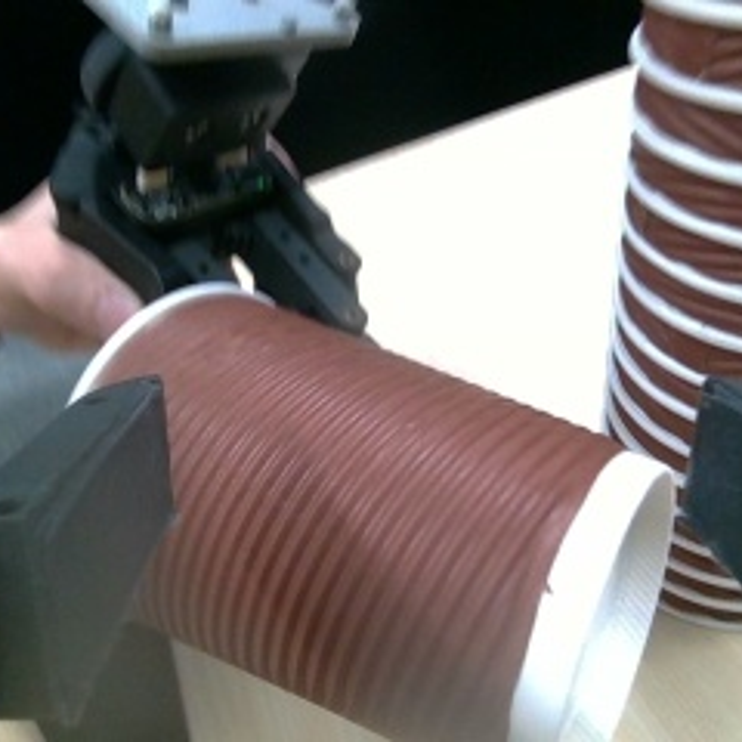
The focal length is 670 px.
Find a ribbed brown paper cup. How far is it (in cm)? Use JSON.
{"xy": [409, 558], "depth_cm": 11.7}
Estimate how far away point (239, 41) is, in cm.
16.7
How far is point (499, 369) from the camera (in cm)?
35.8
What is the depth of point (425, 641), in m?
0.115
